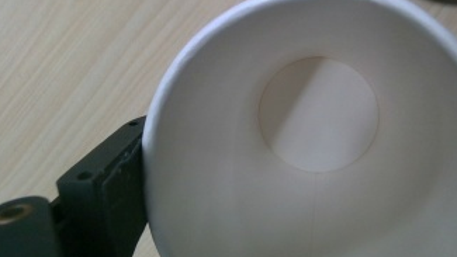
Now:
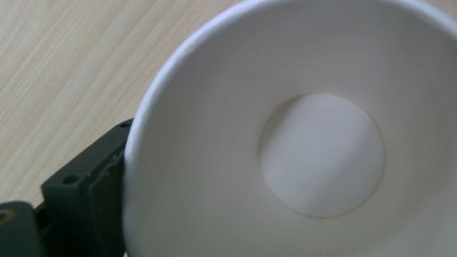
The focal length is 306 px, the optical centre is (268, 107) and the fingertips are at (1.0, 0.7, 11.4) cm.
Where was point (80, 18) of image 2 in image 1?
[102, 15]
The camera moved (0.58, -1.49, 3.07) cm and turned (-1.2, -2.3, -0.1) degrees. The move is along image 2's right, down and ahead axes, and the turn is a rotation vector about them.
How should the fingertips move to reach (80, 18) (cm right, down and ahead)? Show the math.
Match in image 1: (102, 15)
Lens distortion: small
Without the rotation = (102, 15) rotated by (1.2, 2.3, 0.1) degrees = (117, 10)
Disparity in x = 117 − 80 = 37 px
Pixels from centre = 117 − 268 = -151 px
Depth = (focal length × move right − pixels from centre × move ahead) ÷ disparity = (306 × 0.58 − (-151) × 3.07) ÷ 37 = (177.48 − (-463.57)) ÷ 37 = 641.05 ÷ 37 = 17.3 cm
Right of the camera = (x − centre x) × depth ÷ focal length = (80 − 268) × 17.3 ÷ 306 = -10.6 cm
Down from the camera = (y − centre y) × depth ÷ focal length = (18 − 107) × 17.3 ÷ 306 = -5.0 cm
Offset = (right, down, depth) − fingertips = (-10.6, -5.0, 17.3) − (1.0, 0.7, 11.4) = (-11.6, -5.7, 5.9) cm
Between the fingers? no
